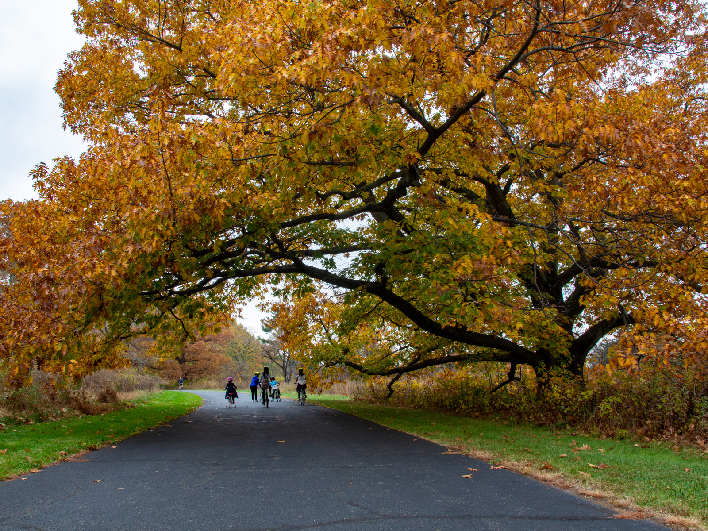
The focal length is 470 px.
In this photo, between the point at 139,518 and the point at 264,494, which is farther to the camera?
the point at 264,494

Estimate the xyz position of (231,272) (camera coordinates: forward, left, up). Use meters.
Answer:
(11.39, 3.02, -0.17)

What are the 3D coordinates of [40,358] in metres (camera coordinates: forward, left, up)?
(7.99, 5.47, -1.62)

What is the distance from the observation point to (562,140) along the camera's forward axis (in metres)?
8.10

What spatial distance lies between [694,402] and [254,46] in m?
9.78

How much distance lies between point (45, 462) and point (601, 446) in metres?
9.17

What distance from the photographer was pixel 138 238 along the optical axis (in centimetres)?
763

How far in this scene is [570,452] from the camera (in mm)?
7583

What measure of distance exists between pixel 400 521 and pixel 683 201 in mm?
7533

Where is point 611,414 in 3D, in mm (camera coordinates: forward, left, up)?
(9943, -5439, -3145)

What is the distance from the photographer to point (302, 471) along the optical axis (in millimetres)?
6361

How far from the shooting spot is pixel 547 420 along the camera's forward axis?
11.6m

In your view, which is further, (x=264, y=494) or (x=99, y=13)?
(x=99, y=13)

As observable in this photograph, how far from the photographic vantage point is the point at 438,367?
19520 millimetres

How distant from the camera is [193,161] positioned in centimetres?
722

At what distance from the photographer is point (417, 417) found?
14344 millimetres

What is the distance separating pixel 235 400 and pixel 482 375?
53.0 feet

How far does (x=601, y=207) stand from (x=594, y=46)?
314cm

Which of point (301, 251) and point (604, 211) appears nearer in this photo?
point (604, 211)

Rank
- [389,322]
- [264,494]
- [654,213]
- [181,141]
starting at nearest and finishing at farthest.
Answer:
1. [264,494]
2. [181,141]
3. [654,213]
4. [389,322]

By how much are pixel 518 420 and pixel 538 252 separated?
4747mm

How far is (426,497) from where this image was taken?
5042 millimetres

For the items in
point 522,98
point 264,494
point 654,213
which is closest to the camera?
point 264,494
